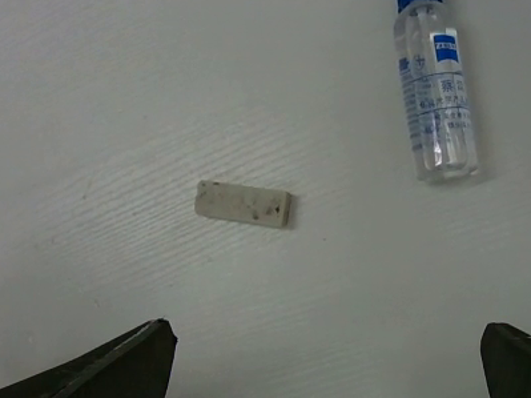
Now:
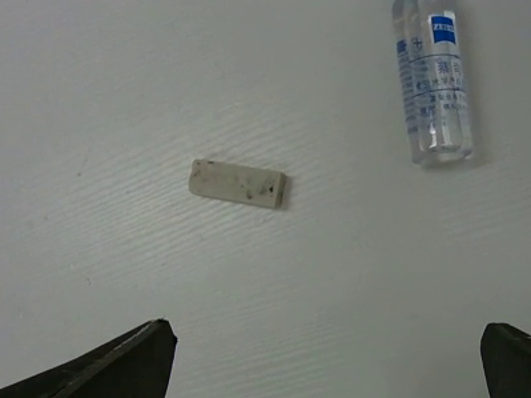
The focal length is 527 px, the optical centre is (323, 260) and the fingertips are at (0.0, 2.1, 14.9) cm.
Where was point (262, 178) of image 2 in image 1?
[267, 199]
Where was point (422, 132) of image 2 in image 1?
[427, 149]
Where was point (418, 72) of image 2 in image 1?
[421, 90]
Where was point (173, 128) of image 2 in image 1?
[177, 149]
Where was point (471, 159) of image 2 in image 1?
[476, 174]
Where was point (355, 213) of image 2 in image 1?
[362, 230]
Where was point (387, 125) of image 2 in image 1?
[391, 141]
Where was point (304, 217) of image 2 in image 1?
[310, 235]
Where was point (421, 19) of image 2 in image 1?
[422, 37]
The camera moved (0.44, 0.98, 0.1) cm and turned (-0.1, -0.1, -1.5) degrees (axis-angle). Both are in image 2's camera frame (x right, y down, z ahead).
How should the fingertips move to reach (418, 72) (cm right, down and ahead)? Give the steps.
Match in image 1: (421, 90)
Lens distortion: small
With the camera's turn undone = (421, 90) rotated by (0.1, 0.1, 1.5) degrees = (426, 92)
Shift in y = 92 - 72 = 20 px
Pixels from centre = 92 - 260 = -168 px
Depth = (focal length × move down - pixels from centre × move ahead) / shift = (527 × 0.98 - (-168) × 0.1) / 20 = (516.46 - (-16.8)) / 20 = 533.26 / 20 = 26.7 cm
Right of the camera = (x - centre x) × depth / focal length = (418 - 323) × 26.7 / 527 = 4.8 cm
Down from the camera = (y - centre y) × depth / focal length = (72 - 260) × 26.7 / 527 = -9.5 cm
From the fingertips = (right, down, depth) - fingertips = (4.8, -9.5, 26.7) - (0.0, 2.1, 14.9) = (4.8, -11.6, 11.8) cm
Is that point where the fingertips would close? no
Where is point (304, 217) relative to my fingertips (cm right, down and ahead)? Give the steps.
Match in image 1: (310, 235)
Lens distortion: small
With the camera's turn undone = (310, 235) rotated by (0.1, 0.1, 1.5) degrees = (312, 234)
Shift in y = 234 - 217 = 17 px
Pixels from centre = 234 - 260 = -26 px
Depth = (focal length × move down - pixels from centre × move ahead) / shift = (527 × 0.98 - (-26) × 0.1) / 17 = (516.46 - (-2.6)) / 17 = 519.06 / 17 = 30.5 cm
Right of the camera = (x - centre x) × depth / focal length = (304 - 323) × 30.5 / 527 = -1.1 cm
Down from the camera = (y - centre y) × depth / focal length = (217 - 260) × 30.5 / 527 = -2.5 cm
From the fingertips = (right, down, depth) - fingertips = (-1.1, -2.5, 30.5) - (0.0, 2.1, 14.9) = (-1.1, -4.6, 15.6) cm
Is that point where the fingertips would close? no
